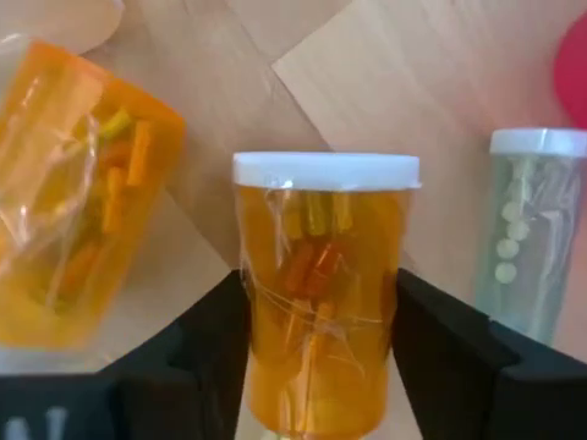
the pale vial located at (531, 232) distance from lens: 11.4 cm
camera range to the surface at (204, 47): 11.6 cm
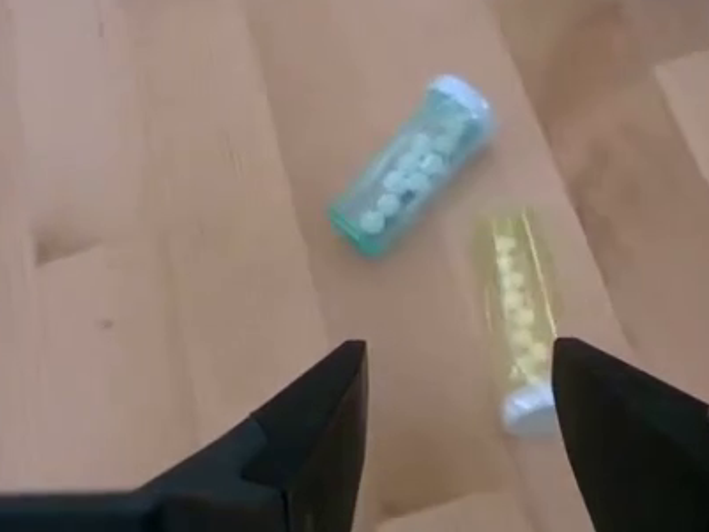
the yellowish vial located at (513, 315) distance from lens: 18.4 cm
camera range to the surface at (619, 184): 19.2 cm
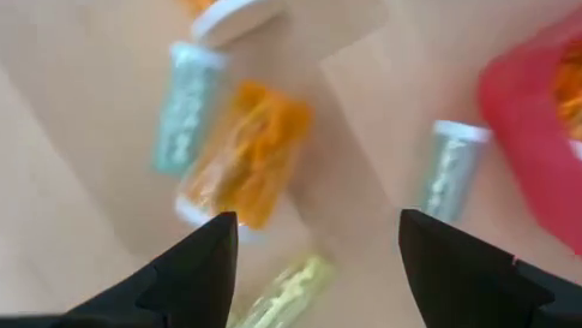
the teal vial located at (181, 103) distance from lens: 18.5 cm
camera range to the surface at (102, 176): 20.7 cm
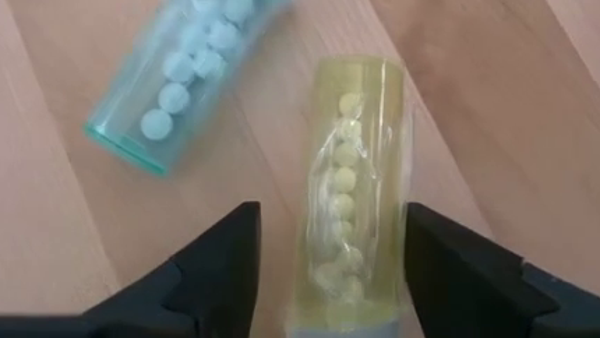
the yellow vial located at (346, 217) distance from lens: 10.6 cm
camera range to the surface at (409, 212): 10.4 cm
